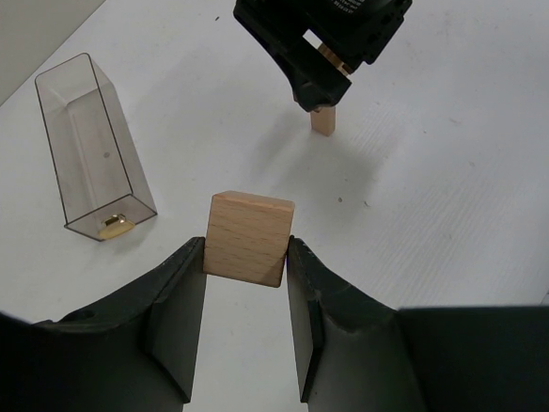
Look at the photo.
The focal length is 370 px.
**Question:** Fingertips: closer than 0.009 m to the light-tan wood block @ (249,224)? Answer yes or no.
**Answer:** no

